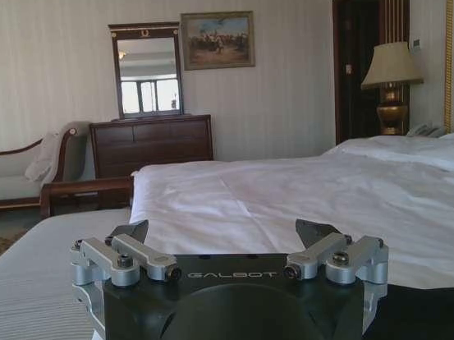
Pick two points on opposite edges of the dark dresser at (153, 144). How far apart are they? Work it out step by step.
Real span ≈ 113.6 cm
Edges: (93, 150), (211, 139)
Span in the image = √((211 − 93)² + (150 − 139)²) = 119 px
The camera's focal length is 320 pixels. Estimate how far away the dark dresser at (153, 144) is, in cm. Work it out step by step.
Distance = focal length × real span / span in the image = 320 × 113.6 / 119 = 305.5 cm
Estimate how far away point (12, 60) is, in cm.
333.4
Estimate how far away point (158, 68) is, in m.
3.49
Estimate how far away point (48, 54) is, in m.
3.38
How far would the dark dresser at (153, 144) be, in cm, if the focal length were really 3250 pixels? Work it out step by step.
Distance = focal length × real span / span in the image = 3250 × 113.6 / 119 = 3102.5 cm
